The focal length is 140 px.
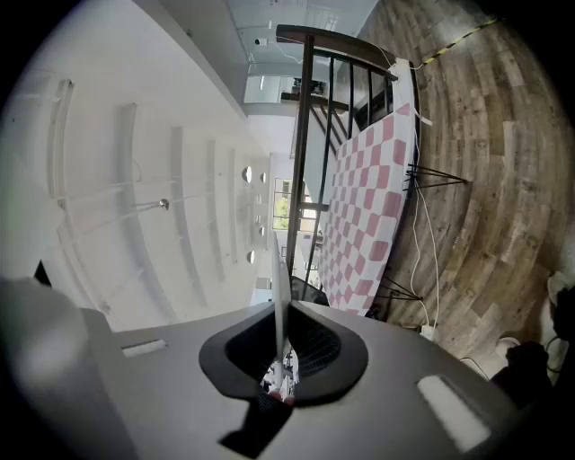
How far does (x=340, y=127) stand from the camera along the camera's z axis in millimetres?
2041

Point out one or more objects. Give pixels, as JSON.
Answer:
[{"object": "plate", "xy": [280, 279]}]

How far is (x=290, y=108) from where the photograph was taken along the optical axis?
8.687 feet

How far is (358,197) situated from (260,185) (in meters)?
5.670

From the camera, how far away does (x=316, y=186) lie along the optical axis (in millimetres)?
2367

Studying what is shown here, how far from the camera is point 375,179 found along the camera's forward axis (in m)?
0.449

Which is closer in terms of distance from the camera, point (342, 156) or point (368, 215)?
point (368, 215)

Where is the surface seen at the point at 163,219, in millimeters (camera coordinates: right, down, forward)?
(-2728, -294, 2322)

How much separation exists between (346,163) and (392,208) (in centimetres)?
43.5

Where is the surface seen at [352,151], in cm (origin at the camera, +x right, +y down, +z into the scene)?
(33.5, -43.0, 61.4)

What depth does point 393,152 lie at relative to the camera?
1.105ft

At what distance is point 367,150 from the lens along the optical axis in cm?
48.2

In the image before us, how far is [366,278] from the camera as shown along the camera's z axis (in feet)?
1.651

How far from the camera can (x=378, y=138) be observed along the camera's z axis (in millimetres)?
400

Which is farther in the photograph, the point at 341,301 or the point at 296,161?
the point at 296,161

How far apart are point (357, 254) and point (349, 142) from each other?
1.986 ft

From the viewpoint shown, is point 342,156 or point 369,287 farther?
point 342,156

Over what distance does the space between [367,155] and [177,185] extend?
12.481ft
